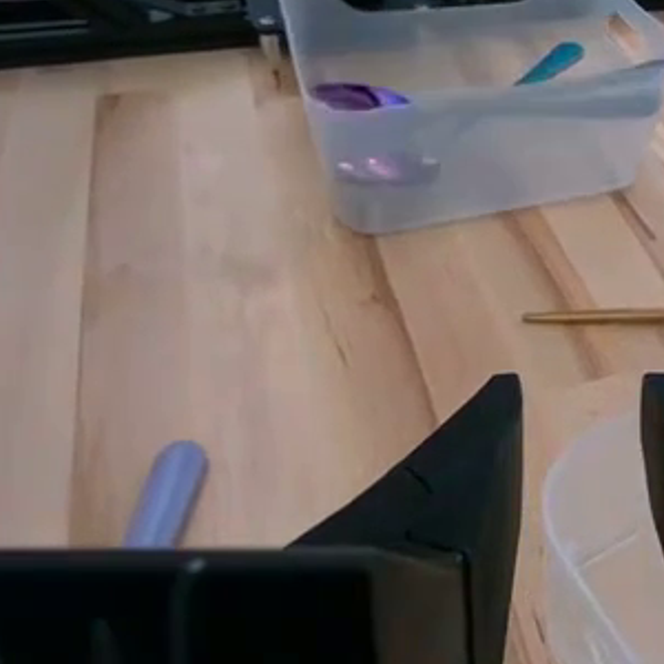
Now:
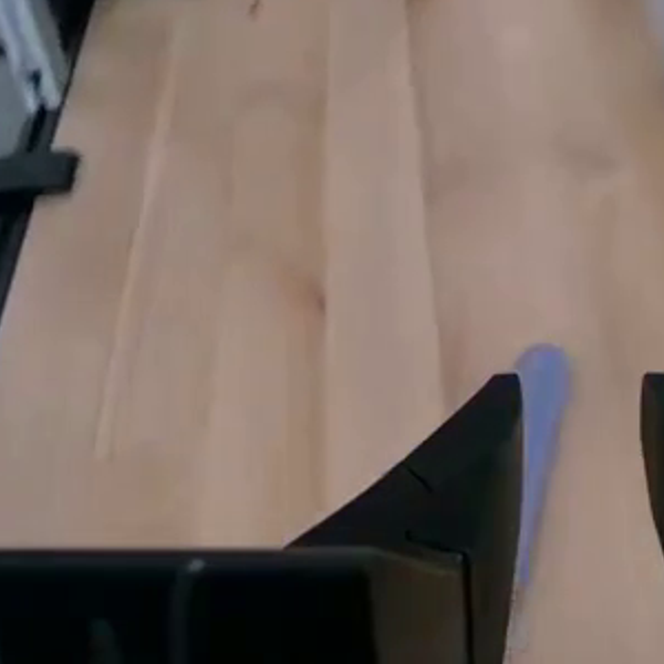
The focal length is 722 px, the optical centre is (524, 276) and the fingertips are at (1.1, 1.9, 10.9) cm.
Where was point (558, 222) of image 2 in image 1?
[216, 328]
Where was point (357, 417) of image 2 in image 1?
out of view
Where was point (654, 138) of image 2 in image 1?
[316, 254]
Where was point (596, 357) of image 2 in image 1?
[235, 450]
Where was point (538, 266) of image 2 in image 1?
[190, 369]
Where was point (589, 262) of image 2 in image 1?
[241, 363]
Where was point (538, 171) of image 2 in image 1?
[204, 283]
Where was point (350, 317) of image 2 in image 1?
out of view
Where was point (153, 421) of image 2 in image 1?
out of view
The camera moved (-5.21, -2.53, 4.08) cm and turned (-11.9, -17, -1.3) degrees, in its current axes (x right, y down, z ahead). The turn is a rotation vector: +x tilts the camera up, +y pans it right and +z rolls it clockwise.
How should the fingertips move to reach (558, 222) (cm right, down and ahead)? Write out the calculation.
Same point in image 1: (216, 328)
Lens distortion: small
With the camera's turn undone = (216, 328) rotated by (11.9, 17, 1.3) degrees = (447, 174)
Parallax in x = 447 - 558 = -111 px
Pixels from centre = 447 - 524 = -77 px
Depth = (focal length * move right - pixels from centre * move ahead) / parallax = (722 * (-5.21) - (-77) * 4.08) / (-111) = (-3761.62 - (-314.16)) / (-111) = -3447.46 / (-111) = 31.1 cm
Right of the camera = (x - centre x) * depth / focal length = (558 - 524) * 31.1 / 722 = 1.5 cm
Down from the camera = (y - centre y) * depth / focal length = (222 - 276) * 31.1 / 722 = -2.3 cm
Offset = (right, down, depth) - fingertips = (1.5, -2.3, 31.1) - (1.1, 1.9, 10.9) = (0.4, -4.2, 20.2) cm
If I closed now, would that point be between the fingertips? no
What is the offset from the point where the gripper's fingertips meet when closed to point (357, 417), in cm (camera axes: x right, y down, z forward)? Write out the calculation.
Same point in image 1: out of view, so can't triangulate
Estimated depth: about 26.8 cm
Right of the camera = (x - centre x) * depth / focal length = (357 - 524) * 26.8 / 722 = -6.2 cm
Down from the camera = (y - centre y) * depth / focal length = (417 - 276) * 26.8 / 722 = 5.2 cm
Offset = (right, down, depth) - fingertips = (-6.2, 5.2, 26.8) - (1.1, 1.9, 10.9) = (-7.3, 3.3, 15.9) cm
If I closed now, would that point be between the fingertips? no
